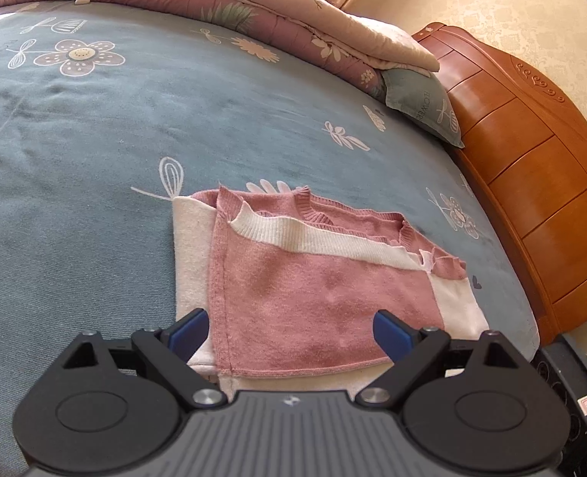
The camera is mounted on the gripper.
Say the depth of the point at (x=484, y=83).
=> about 0.964 m
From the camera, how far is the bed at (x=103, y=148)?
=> about 0.239 m
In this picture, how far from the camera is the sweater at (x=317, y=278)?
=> about 0.273 m
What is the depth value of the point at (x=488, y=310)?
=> about 0.482 m
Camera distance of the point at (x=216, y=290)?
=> about 0.206 m
